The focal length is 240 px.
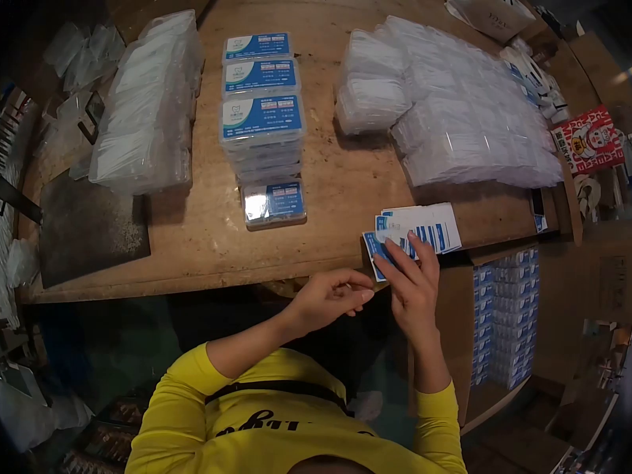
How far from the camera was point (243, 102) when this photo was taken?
19.3 centimetres

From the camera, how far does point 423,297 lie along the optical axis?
0.255m

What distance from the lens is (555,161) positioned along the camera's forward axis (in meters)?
0.323

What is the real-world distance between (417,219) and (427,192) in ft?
0.204

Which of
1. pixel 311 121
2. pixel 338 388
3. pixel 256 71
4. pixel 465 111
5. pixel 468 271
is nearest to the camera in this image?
pixel 256 71

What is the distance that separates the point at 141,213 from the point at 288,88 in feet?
0.839

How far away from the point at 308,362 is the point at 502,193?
1.766ft

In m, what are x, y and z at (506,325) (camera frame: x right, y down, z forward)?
(0.678, 0.310, 0.623)

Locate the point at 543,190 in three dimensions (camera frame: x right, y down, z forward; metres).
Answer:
(0.680, -0.154, 0.477)

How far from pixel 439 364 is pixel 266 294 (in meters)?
0.384

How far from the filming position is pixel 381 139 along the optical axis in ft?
1.204

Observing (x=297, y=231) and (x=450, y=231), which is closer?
(x=297, y=231)

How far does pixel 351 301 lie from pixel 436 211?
8.66 inches

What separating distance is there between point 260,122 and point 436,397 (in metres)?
0.417

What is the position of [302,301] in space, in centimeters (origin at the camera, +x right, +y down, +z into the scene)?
(-1.6, 7.0, 25.9)

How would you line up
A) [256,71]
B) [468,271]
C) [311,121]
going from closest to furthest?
[256,71] → [311,121] → [468,271]

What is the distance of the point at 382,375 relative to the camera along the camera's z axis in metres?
0.993

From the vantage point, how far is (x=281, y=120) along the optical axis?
0.200 m

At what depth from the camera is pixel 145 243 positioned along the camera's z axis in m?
0.273

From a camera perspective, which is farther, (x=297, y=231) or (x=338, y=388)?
(x=338, y=388)

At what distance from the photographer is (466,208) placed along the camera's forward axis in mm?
395

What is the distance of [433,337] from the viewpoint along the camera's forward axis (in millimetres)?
263

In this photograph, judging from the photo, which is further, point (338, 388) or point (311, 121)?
point (338, 388)
